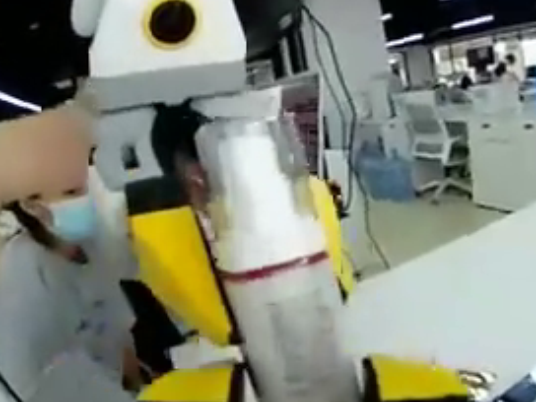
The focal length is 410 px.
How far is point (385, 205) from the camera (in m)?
3.632
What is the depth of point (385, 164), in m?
3.731
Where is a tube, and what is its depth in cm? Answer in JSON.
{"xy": [263, 229], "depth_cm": 9.9}
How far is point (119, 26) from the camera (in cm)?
16.4
